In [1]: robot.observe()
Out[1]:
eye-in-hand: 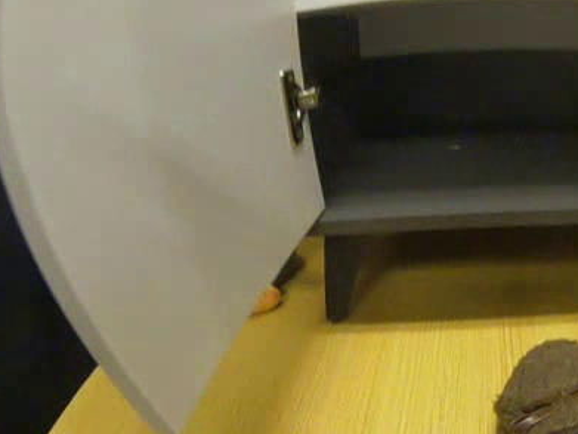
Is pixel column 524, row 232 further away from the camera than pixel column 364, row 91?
No

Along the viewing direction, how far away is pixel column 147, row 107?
~20.9 centimetres

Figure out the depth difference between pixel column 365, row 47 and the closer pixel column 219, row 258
~31.0 centimetres

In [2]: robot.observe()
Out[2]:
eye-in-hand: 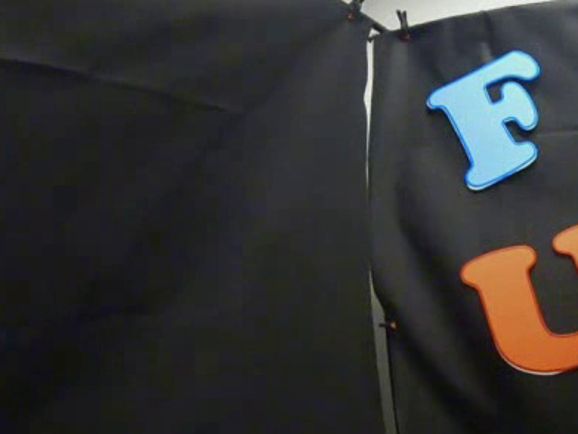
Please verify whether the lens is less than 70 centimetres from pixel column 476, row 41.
No

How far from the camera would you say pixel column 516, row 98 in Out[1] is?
~52.0 centimetres

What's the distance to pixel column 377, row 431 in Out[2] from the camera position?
~95.9 centimetres

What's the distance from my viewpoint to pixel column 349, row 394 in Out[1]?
~33.7 centimetres

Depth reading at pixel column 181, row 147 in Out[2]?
~79.2 centimetres

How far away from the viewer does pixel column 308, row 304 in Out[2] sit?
~92.2 centimetres

